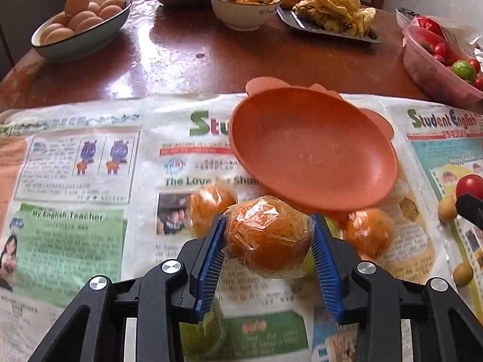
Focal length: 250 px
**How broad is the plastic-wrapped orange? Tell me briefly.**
Looks like 1.4 inches.

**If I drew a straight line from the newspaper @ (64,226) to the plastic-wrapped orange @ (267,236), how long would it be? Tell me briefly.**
Estimated: 7.0 inches.

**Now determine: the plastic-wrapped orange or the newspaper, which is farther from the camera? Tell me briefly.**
The newspaper is deeper.

